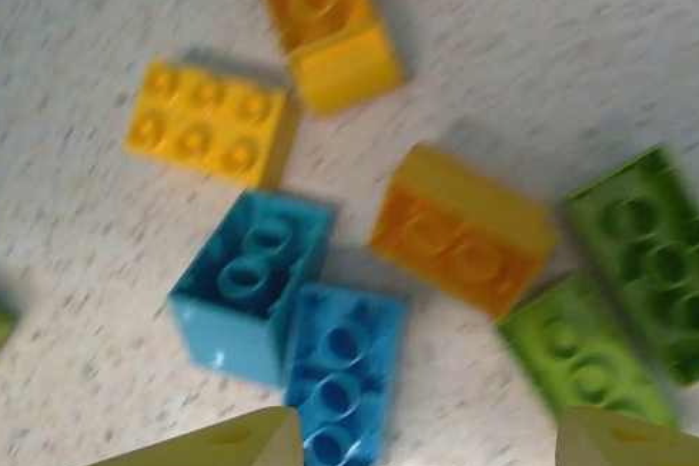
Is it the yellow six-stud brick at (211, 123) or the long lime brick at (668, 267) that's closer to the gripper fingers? long lime brick
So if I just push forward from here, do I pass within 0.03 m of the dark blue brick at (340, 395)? no
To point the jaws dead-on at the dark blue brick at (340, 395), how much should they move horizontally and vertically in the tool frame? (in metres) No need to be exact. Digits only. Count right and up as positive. (-0.03, -0.05)
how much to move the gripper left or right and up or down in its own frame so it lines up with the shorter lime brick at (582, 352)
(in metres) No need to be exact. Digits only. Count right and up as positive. (0.05, -0.04)
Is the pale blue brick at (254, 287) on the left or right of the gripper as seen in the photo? left
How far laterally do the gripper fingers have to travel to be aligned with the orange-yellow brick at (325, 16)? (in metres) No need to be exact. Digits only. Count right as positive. -0.03
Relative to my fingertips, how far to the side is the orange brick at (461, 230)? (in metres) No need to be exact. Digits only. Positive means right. 0.01
